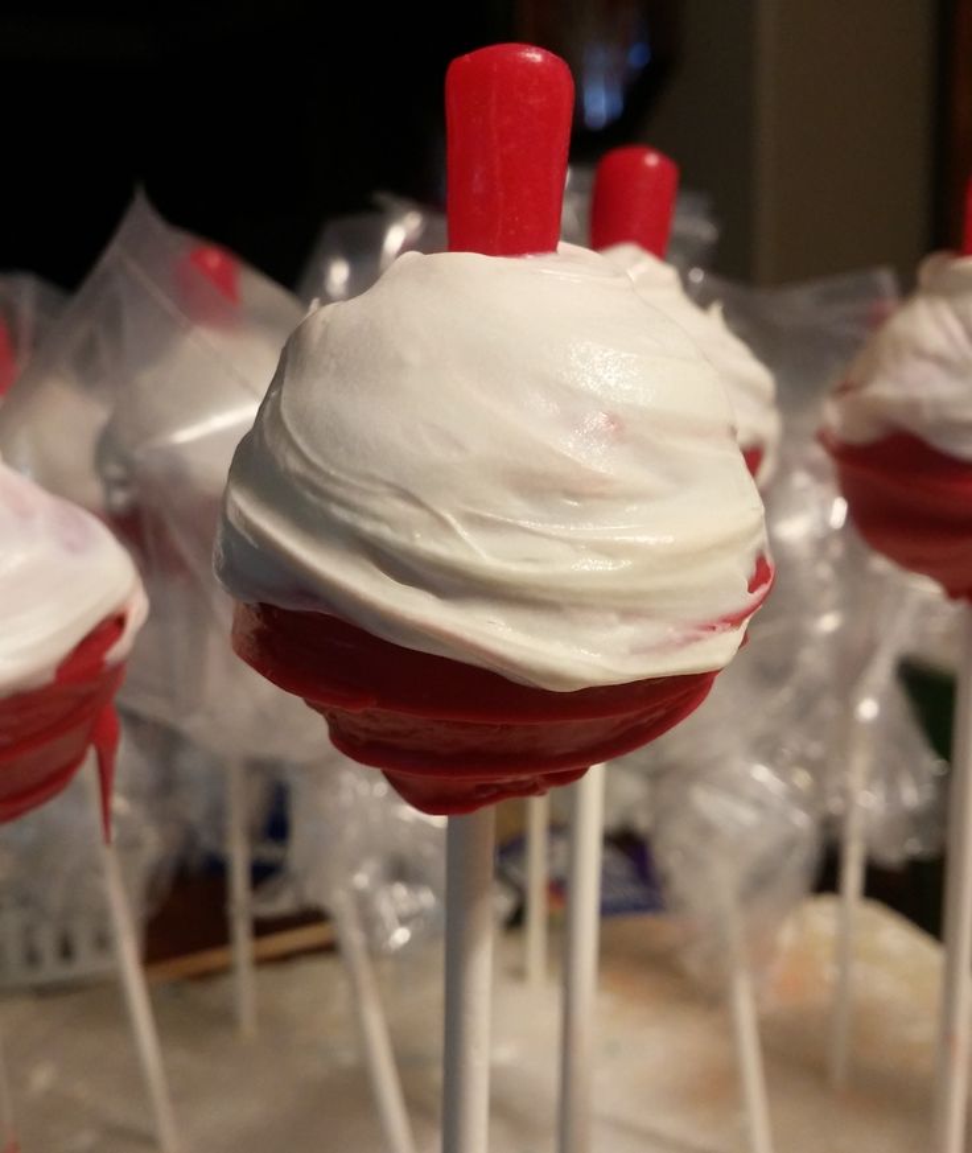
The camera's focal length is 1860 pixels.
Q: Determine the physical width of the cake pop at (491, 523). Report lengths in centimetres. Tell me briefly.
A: 4.5cm wide.
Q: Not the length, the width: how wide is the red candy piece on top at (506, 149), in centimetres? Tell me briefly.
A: 1.0cm, roughly.
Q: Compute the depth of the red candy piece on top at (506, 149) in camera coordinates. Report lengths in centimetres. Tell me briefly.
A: Roughly 16.1cm.
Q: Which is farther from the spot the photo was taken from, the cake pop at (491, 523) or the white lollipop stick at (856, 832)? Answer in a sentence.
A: That's the white lollipop stick.
